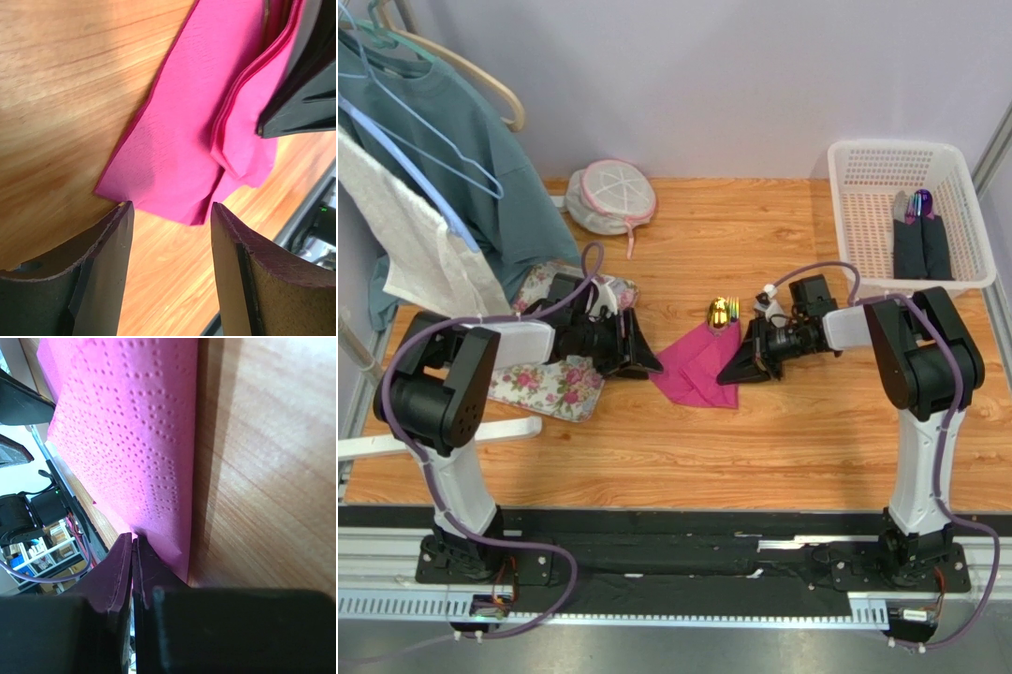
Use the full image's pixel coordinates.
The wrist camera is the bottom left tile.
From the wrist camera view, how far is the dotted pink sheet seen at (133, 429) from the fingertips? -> 8 cm
